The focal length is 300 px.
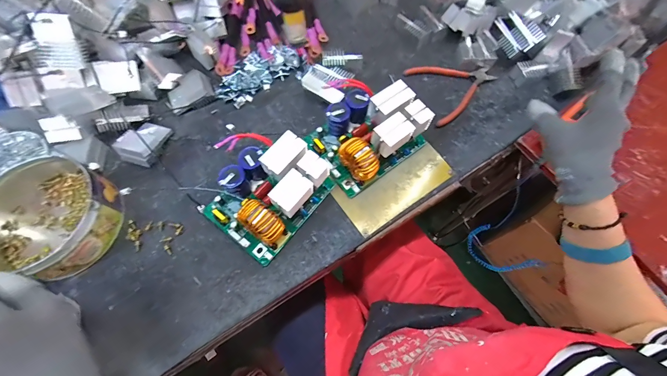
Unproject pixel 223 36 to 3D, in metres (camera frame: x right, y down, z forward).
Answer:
(-0.197, -0.271, 0.532)

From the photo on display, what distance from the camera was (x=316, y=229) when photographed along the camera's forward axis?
41.2 cm

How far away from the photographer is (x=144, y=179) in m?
0.438

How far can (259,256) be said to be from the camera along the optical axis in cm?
38.8

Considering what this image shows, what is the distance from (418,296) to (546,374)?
27.4cm

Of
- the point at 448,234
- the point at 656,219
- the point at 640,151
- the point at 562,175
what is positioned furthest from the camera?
the point at 448,234

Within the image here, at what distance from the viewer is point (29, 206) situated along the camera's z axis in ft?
1.403

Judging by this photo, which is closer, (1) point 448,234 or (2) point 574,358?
(2) point 574,358

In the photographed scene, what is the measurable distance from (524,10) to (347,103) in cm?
36.3

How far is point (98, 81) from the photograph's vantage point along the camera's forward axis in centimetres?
44.8

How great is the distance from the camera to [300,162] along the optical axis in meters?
0.368

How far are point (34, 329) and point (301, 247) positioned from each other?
0.258 meters

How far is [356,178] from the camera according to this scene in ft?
1.370

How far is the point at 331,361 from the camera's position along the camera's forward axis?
1.512 ft

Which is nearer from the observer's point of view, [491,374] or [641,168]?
[491,374]

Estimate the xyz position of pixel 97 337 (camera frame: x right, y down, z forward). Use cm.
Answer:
(-28.4, 18.0, 35.8)

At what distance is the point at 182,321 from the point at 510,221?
0.825 metres

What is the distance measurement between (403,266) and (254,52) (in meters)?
0.458

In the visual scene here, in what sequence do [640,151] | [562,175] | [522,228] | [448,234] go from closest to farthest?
[562,175]
[640,151]
[522,228]
[448,234]

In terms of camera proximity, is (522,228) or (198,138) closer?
(198,138)

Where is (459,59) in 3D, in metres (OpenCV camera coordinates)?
(0.217, -0.222, 0.512)

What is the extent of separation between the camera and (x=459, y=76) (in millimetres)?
500

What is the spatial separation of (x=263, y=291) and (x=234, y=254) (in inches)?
2.49
